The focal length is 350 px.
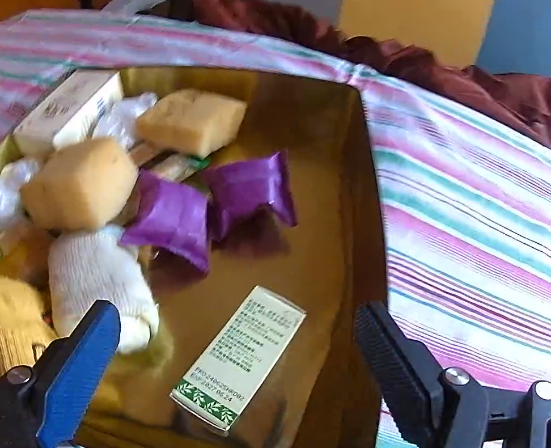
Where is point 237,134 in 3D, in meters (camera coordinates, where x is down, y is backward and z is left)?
(-0.079, -0.299, 0.033)

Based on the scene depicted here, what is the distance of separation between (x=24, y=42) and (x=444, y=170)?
0.665m

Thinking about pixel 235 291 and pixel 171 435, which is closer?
pixel 171 435

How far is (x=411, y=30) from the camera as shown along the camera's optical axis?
0.752 meters

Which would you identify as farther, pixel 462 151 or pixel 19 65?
pixel 19 65

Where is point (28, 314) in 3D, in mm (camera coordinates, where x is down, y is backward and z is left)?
(46, -135, 119)

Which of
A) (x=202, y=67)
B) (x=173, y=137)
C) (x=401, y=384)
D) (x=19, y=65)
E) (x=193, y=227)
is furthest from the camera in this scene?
(x=19, y=65)

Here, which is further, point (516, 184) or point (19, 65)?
point (19, 65)

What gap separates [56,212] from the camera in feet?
0.565

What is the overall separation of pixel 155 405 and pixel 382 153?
270 millimetres

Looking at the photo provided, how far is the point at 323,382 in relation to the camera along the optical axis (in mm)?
185

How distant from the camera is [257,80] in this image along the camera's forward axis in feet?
0.905

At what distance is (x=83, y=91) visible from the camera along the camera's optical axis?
0.804 ft

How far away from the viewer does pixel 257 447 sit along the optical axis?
0.526 feet

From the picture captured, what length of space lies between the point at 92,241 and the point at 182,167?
9.5 centimetres

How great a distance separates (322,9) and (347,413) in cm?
92.3

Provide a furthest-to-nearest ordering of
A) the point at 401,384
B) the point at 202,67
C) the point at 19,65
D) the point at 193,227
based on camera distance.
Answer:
the point at 19,65, the point at 202,67, the point at 193,227, the point at 401,384

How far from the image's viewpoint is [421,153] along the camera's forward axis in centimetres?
30.9

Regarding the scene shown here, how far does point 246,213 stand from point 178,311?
75mm

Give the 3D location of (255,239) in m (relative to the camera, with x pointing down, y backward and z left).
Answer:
(0.011, -0.238, 0.014)

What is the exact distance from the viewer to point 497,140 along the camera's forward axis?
0.350 meters

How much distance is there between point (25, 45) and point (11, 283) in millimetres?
520

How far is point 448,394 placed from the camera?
0.223 ft
